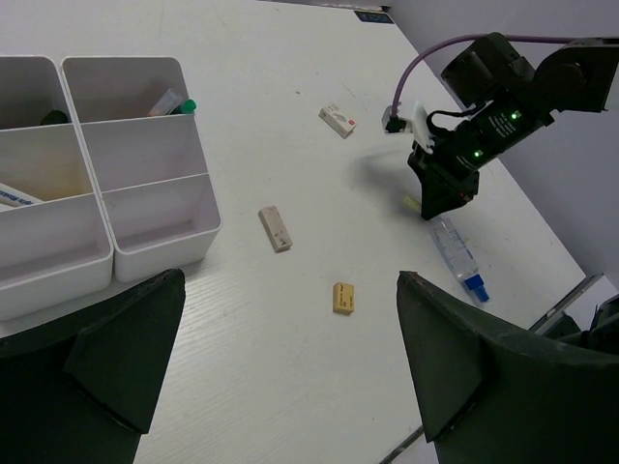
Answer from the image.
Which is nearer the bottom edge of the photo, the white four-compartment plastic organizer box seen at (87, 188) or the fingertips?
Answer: the fingertips
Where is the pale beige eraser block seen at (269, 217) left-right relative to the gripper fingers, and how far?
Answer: 35 millimeters left
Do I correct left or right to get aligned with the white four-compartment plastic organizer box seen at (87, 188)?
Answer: left
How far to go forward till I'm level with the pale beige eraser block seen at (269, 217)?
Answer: roughly 222 millimeters
